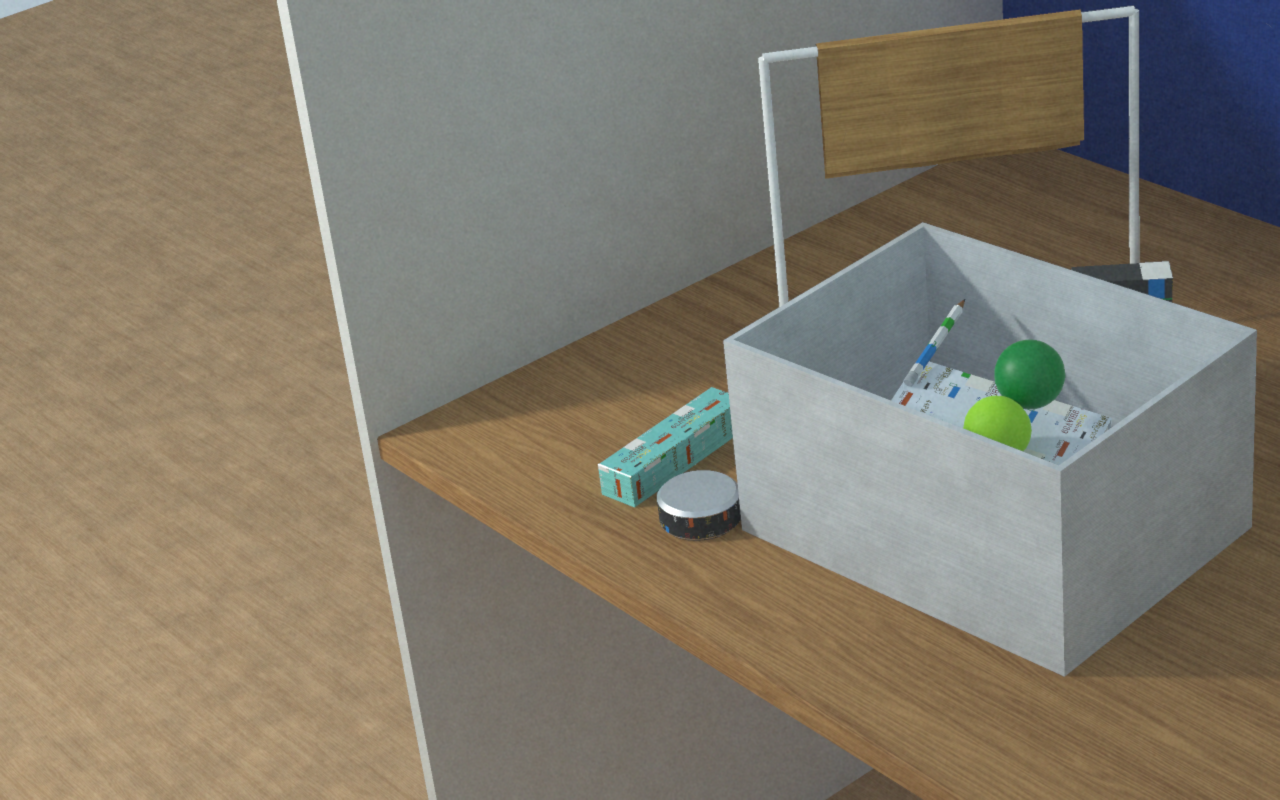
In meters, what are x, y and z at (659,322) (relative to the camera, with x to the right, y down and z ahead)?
(0.023, -0.091, 2.872)

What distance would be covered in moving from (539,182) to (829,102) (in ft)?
1.21

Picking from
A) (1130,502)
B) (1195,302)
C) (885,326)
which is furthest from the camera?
(1195,302)

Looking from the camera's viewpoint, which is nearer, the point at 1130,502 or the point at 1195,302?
the point at 1130,502

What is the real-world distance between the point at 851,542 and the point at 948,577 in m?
0.12

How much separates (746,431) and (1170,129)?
34.52 inches

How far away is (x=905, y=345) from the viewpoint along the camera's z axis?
8.433 ft

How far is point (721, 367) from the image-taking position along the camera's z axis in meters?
2.77

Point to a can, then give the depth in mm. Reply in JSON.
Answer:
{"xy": [699, 505], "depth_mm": 2461}

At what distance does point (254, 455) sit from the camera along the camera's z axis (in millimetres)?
4447

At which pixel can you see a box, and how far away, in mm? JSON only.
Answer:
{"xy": [667, 449], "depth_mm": 2553}

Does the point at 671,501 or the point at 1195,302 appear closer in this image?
the point at 671,501

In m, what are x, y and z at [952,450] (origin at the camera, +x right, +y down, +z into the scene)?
(0.279, 0.045, 2.196)

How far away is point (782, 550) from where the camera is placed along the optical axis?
243.9cm

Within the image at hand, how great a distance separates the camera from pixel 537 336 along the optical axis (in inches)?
110.82

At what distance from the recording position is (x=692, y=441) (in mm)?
2578

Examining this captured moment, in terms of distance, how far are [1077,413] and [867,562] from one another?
0.826ft

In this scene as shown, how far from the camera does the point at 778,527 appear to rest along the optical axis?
2.43 m

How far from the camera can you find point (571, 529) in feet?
8.24
